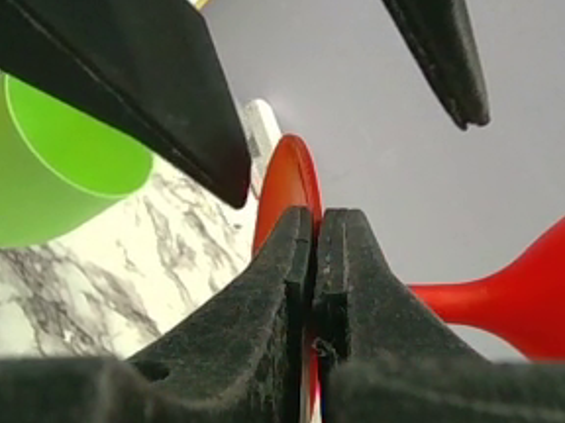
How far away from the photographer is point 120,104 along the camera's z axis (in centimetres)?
15.7

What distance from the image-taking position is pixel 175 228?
65.2cm

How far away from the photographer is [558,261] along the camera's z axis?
7.20 inches

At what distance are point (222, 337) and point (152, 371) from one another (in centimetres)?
1.3

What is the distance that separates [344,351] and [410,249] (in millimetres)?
712

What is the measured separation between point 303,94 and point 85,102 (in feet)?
2.098

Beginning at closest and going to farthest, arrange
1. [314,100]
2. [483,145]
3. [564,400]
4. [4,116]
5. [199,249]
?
[564,400] → [4,116] → [199,249] → [483,145] → [314,100]

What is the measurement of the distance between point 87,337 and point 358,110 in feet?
1.178

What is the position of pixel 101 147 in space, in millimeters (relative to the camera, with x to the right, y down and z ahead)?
(-93, -34, 407)

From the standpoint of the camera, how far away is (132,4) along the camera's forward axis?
16.4cm

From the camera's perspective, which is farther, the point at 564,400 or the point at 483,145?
the point at 483,145

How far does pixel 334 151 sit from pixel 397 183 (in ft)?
0.238

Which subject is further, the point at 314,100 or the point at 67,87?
the point at 314,100

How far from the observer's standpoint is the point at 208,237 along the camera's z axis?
68.1cm

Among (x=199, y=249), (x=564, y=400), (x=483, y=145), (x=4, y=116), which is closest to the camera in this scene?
(x=564, y=400)

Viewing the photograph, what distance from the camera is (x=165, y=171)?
67.6cm

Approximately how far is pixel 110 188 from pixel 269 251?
286 mm

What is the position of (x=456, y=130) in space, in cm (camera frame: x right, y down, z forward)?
(16.7, -7.8, 72.8)

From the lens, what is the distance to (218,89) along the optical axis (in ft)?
0.596

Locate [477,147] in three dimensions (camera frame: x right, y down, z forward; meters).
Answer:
(0.187, -0.061, 0.724)

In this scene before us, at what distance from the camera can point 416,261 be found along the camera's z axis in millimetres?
784

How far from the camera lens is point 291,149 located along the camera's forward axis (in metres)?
0.172
